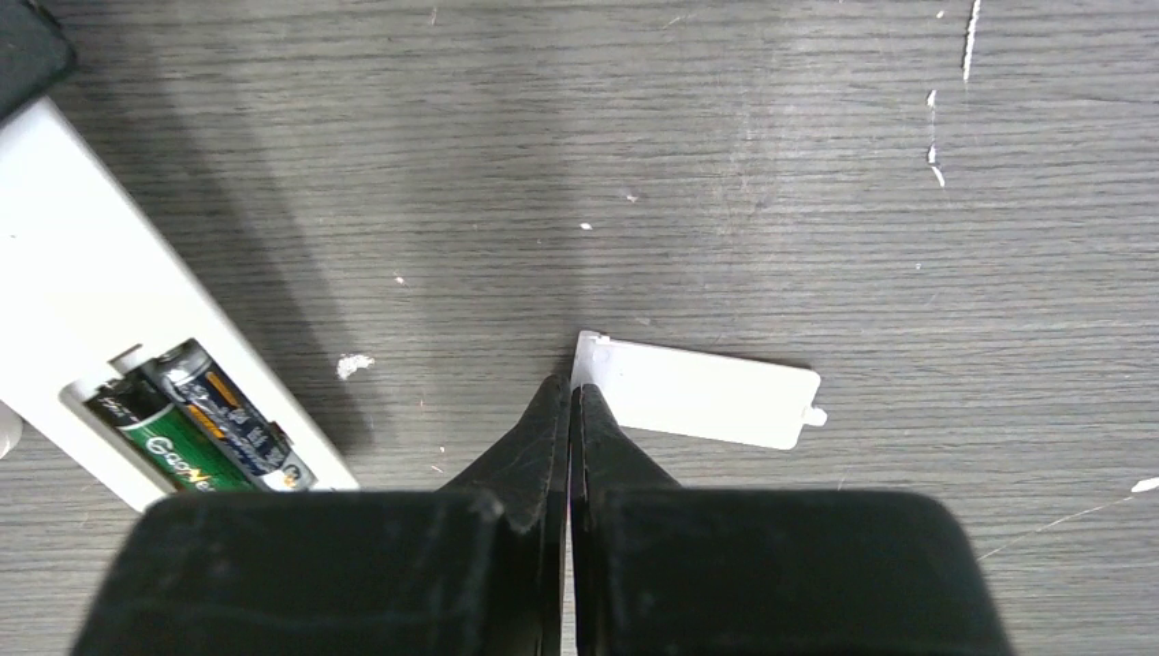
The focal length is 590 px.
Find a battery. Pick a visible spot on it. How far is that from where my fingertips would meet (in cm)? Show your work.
Where the fingertips would meet: at (570, 397), depth ≈ 14.9 cm
Battery: at (130, 403), depth ≈ 12.7 cm
Forward = object depth - fingertip depth = 12.7 - 14.9 = -2.2 cm
Right of the fingertips ≈ -9.6 cm
Down from the fingertips ≈ -0.1 cm
Distance = √(forward² + right² + down²) = √((-2.2)² + (-9.6)² + (-0.1)²) = 9.8 cm
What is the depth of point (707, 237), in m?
0.14
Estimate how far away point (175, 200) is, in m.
0.13
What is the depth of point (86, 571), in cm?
17.7
